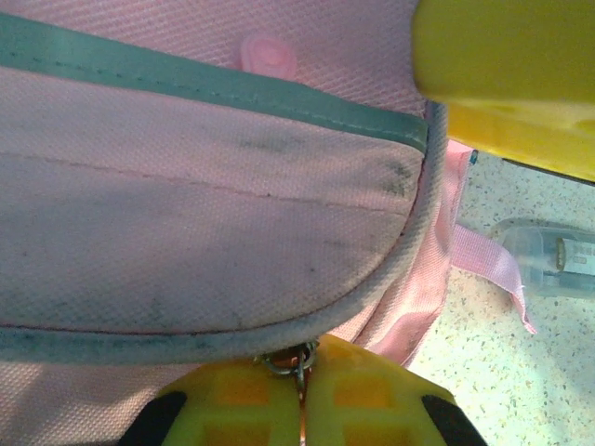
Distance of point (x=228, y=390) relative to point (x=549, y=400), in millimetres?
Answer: It's about 275 millimetres.
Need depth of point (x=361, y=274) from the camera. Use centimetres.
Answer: Point (x=361, y=274) sits about 6.8 centimetres away.
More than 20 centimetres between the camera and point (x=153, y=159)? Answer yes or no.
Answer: no
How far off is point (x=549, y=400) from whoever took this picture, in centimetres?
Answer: It's about 24.5 centimetres away.
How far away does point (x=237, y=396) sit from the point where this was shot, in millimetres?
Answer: I'd say 63 millimetres.
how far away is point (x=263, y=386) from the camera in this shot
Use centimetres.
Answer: Depth: 6.6 centimetres.
